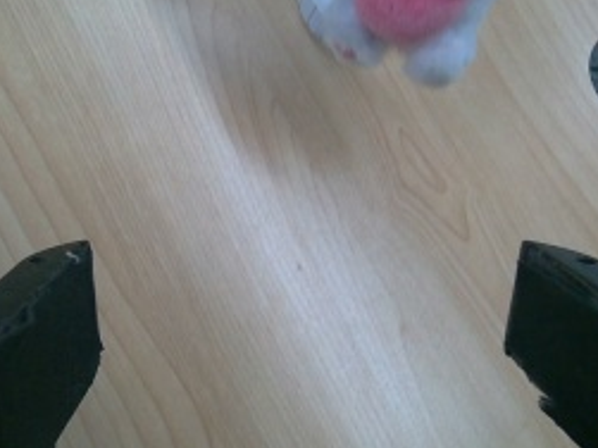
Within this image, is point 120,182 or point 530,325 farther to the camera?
point 120,182

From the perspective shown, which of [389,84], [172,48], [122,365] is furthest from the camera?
[389,84]

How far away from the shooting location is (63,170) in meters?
0.212

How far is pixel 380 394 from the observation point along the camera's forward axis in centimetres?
23.2

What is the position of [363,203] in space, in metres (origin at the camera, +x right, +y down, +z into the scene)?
(0.029, -0.009, 0.243)

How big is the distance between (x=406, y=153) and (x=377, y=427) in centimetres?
12.7

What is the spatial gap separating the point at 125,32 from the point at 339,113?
0.104 meters

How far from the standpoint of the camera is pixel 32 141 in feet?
0.692

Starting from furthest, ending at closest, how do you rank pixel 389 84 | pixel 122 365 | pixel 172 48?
pixel 389 84, pixel 172 48, pixel 122 365

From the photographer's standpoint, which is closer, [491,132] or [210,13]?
[210,13]

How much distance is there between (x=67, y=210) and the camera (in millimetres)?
210

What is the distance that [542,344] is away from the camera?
9.1 centimetres

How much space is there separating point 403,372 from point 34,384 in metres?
0.191

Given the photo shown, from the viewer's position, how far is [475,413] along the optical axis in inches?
9.52

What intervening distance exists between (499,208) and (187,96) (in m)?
0.158

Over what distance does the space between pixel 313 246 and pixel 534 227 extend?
113mm

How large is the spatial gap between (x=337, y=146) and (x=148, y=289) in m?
0.107

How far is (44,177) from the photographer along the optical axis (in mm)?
210

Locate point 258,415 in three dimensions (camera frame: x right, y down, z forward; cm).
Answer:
(-1.7, 8.2, 21.7)

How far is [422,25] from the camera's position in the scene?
0.156 meters

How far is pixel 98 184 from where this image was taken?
215 mm

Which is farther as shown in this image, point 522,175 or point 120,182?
point 522,175

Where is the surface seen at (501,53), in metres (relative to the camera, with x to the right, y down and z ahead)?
(0.102, -0.086, 0.273)
